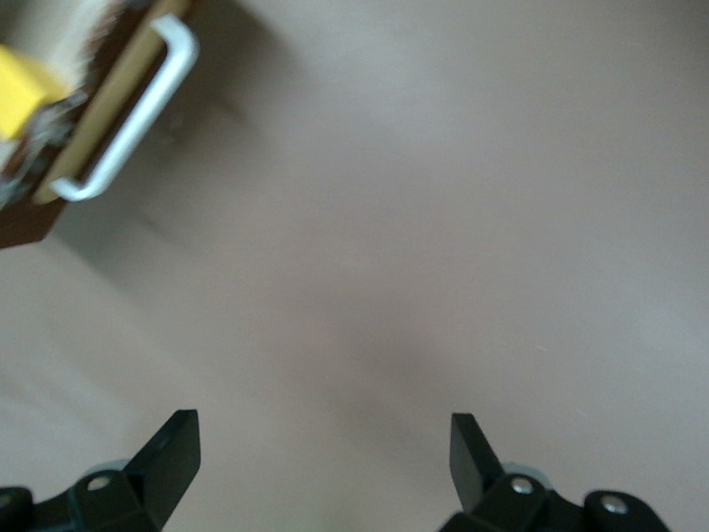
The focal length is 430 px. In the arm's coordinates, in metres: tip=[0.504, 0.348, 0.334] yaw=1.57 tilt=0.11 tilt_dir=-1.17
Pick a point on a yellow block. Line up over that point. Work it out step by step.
Yellow block: pixel (28, 88)
Spot straight below the gripper: (375, 271)
Gap right in the picture ~ -0.256 m
Gap up in the picture ~ 0.172 m
Picture right, in the arm's axes = (cos(yaw), sin(yaw)) = (cos(1.57), sin(1.57)) = (0.001, 1.000)
Picture up, in the arm's axes = (-sin(yaw), cos(yaw)) = (-1.000, 0.001)
Move = gap right * picture right + gap up * picture up = -0.256 * (0.001, 1.000) + 0.172 * (-1.000, 0.001) = (-0.172, -0.256) m
Goal = tip + move = (0.504, 0.348) + (-0.172, -0.256) = (0.332, 0.092) m
Distance to move = sqrt((-0.172)**2 + (-0.256)**2) = 0.308 m
Lined up to begin with (within 0.02 m)? 0.308 >= 0.02, so no
